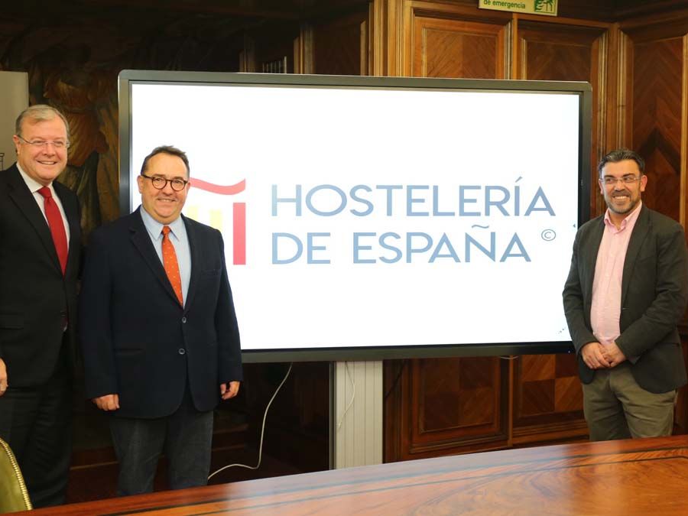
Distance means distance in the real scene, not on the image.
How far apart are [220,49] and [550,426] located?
2990 mm

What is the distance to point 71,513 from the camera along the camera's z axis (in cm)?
169

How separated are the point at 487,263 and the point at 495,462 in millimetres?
1876

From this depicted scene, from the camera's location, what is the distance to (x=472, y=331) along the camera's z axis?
384cm

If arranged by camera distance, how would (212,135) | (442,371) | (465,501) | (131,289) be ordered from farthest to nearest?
(442,371)
(212,135)
(131,289)
(465,501)

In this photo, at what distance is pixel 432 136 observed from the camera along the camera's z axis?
12.4 feet

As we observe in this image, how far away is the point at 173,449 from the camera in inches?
121

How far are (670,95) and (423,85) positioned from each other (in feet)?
5.81

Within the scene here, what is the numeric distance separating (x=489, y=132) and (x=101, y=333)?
182 centimetres

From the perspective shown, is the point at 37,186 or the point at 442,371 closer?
the point at 37,186

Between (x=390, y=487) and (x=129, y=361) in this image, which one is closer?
(x=390, y=487)

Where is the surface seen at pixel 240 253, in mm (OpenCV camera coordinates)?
(-411, -18, 3633)

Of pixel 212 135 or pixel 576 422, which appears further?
pixel 576 422

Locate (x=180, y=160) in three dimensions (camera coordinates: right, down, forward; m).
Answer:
(-0.54, -0.32, 3.02)

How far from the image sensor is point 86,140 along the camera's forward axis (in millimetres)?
5569

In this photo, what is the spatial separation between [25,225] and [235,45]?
111 inches

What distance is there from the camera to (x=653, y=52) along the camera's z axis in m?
4.90

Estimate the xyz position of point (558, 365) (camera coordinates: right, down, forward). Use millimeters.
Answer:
(1197, 602, 5104)

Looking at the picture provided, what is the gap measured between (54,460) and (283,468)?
1.92m

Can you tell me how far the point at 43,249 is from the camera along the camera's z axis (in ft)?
10.2

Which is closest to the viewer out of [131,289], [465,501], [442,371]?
[465,501]

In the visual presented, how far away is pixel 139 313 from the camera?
2950mm

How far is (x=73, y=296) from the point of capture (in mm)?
3244
